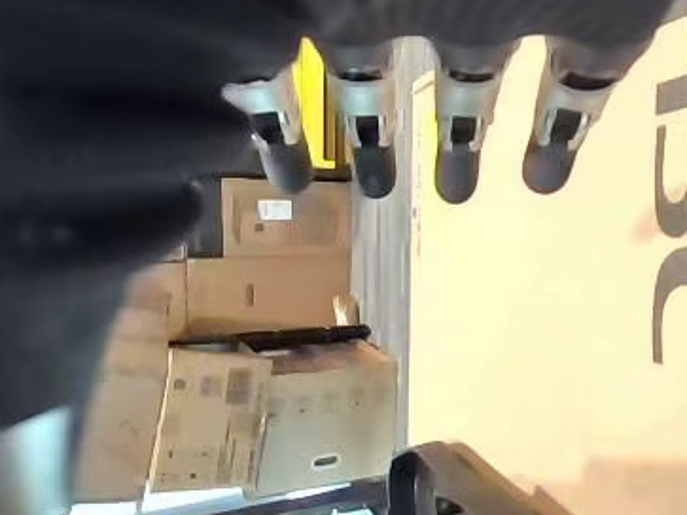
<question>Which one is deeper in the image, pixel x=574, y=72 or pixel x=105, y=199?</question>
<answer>pixel x=574, y=72</answer>
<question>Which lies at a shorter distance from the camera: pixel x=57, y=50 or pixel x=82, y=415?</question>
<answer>pixel x=57, y=50</answer>
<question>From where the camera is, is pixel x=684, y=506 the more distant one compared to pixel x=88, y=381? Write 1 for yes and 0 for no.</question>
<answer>1</answer>
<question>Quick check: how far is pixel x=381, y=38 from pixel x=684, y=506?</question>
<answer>234mm</answer>
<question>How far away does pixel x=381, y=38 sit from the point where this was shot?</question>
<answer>87mm</answer>
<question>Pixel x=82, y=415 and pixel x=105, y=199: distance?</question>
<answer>37mm</answer>
